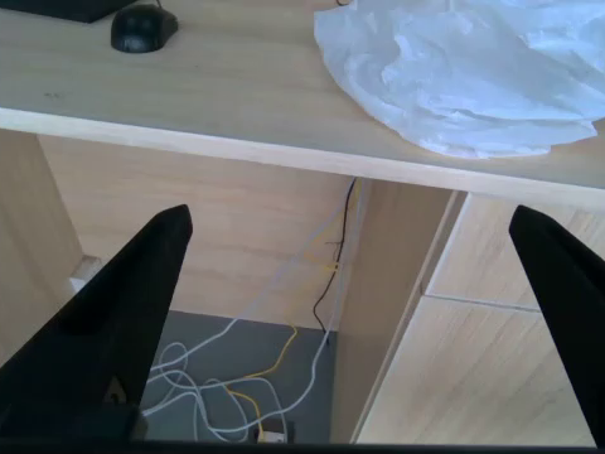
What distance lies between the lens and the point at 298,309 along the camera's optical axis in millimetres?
1191

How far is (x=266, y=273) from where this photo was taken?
110.2 cm

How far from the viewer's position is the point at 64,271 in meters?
1.064

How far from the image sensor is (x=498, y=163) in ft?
0.930

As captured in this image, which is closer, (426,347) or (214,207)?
(426,347)

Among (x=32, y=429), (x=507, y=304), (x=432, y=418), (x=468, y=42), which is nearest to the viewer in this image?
(x=32, y=429)

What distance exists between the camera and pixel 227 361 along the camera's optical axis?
3.793 ft

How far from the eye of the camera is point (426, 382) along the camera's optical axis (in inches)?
19.65

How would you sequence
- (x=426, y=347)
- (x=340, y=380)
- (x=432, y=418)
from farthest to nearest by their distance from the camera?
1. (x=340, y=380)
2. (x=432, y=418)
3. (x=426, y=347)

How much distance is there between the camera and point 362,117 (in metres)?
0.324

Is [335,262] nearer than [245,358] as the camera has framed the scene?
Yes

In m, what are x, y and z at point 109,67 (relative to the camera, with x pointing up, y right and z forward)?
(0.137, -0.165, 0.365)

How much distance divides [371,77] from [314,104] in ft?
0.170

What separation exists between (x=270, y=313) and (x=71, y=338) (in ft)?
3.824

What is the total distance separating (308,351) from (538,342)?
0.827 metres

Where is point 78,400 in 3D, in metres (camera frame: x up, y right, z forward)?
(-0.029, -0.037, 0.070)

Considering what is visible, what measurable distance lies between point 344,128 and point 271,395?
3.123 ft

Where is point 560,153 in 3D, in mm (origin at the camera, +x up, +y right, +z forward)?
(56, 196, 305)

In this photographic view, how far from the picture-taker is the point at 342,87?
1.095 ft

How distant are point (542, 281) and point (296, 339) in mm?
1128

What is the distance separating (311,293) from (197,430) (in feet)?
1.475

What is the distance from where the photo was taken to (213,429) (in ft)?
3.429

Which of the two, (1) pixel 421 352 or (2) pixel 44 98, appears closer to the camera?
(2) pixel 44 98
